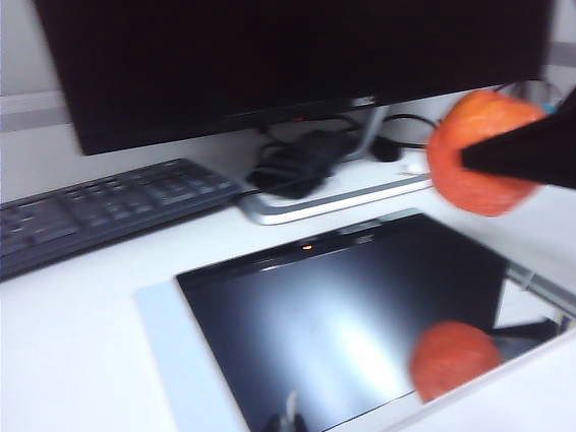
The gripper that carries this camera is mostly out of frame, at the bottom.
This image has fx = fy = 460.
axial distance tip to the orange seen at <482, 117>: 200 millimeters.
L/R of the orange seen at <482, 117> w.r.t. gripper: Right.
